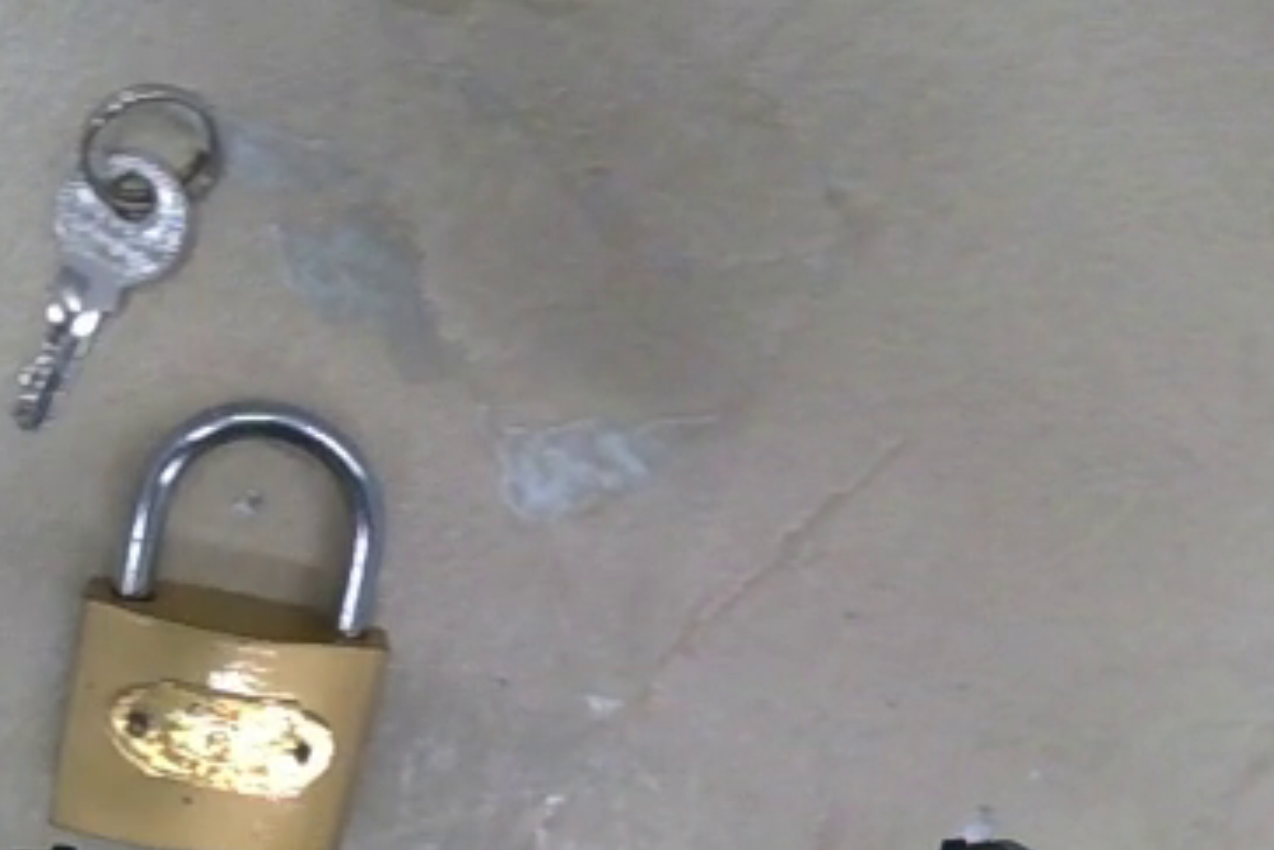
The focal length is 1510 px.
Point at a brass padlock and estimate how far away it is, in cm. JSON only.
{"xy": [229, 680], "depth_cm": 18.2}
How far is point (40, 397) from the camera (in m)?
0.175
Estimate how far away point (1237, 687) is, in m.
0.229
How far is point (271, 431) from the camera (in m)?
0.179
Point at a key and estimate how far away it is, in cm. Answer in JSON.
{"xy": [124, 243], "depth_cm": 17.1}
